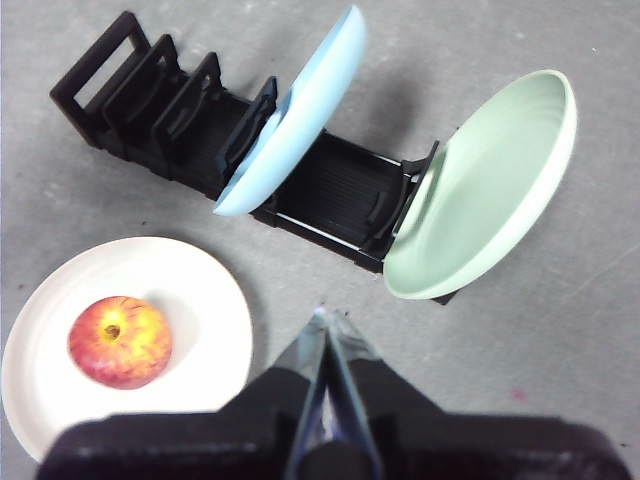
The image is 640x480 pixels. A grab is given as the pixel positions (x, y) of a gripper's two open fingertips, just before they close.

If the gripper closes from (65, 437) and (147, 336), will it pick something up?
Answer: No

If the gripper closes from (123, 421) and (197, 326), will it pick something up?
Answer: No

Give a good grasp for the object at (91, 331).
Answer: [[97, 398], [156, 293]]

